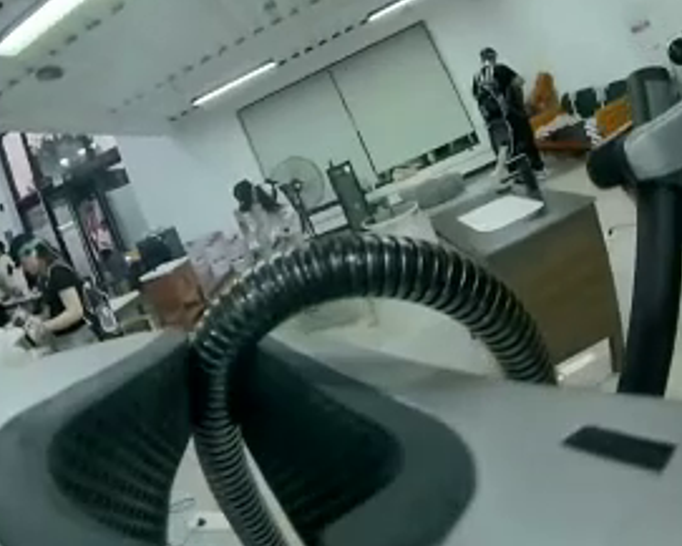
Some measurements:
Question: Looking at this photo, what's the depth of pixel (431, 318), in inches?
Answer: 110.2

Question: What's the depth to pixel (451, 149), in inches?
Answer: 226.9

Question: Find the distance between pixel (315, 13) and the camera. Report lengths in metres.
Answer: 3.528

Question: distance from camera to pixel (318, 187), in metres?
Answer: 5.239

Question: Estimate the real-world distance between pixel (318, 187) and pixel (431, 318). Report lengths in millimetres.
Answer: 2988

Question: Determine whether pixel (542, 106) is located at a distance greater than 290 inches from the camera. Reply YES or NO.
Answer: NO.

